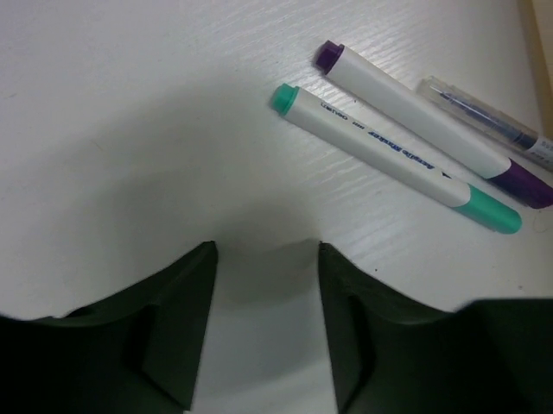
| width of the blue-capped marker near [298, 105] (centimeters) | 1.3 |
| distance camera to the purple-capped white marker near [346, 68] (centimeters) | 13.3 |
| depth of the blue-capped marker near [298, 105] (centimeters) | 13.1 |
